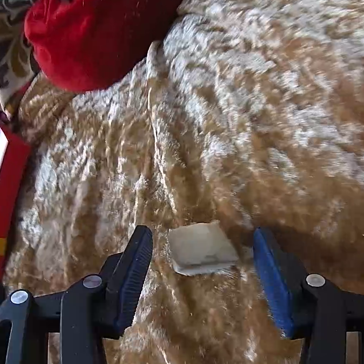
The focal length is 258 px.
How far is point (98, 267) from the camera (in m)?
0.158
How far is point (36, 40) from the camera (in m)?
0.168
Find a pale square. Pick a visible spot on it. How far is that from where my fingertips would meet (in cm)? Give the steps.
Where the fingertips would meet: pixel (201, 235), depth: about 12.9 cm
Pale square: pixel (204, 248), depth: about 11.0 cm
Forward = object depth - fingertip depth = 11.0 - 12.9 = -1.9 cm
Right of the fingertips: about 0.1 cm
Down from the fingertips: about 0.1 cm
Distance = sqrt(forward^2 + right^2 + down^2) = sqrt((-1.9)^2 + 0.1^2 + 0.1^2) = 1.9 cm
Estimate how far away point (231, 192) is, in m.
0.126
